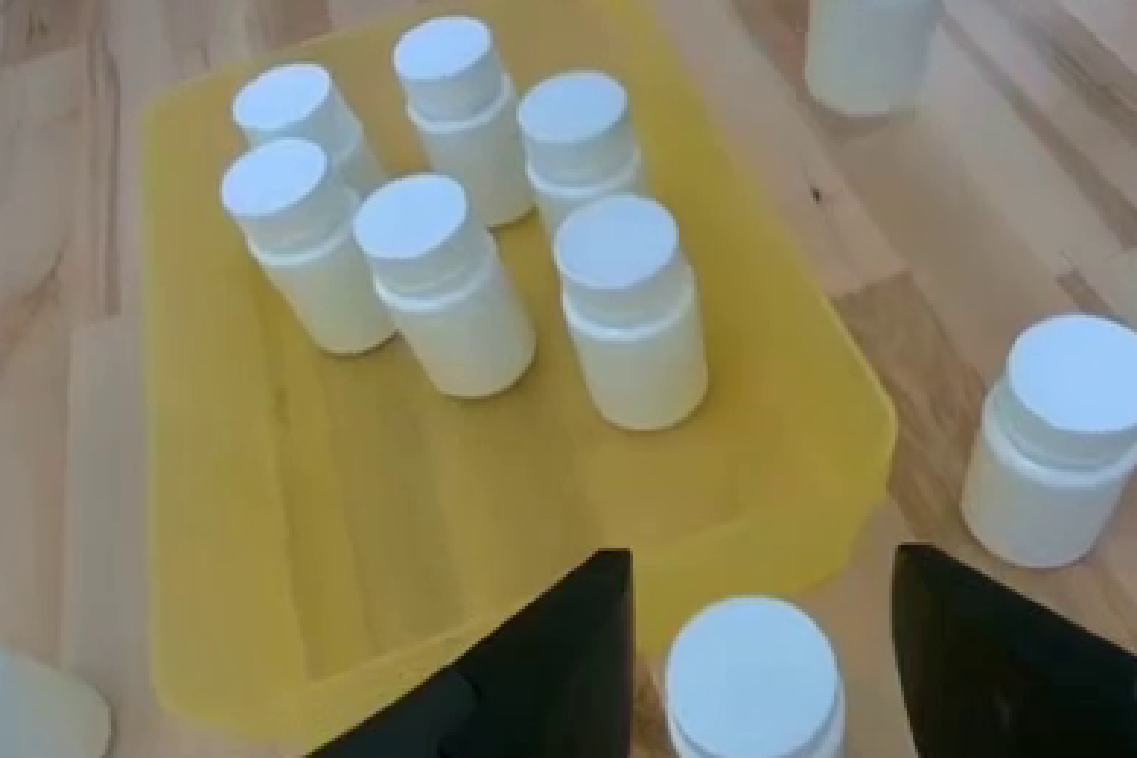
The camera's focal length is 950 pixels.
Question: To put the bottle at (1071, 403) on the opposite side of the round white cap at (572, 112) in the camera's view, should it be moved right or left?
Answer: Left.

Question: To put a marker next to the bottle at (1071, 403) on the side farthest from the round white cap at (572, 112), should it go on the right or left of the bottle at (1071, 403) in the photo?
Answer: Right.

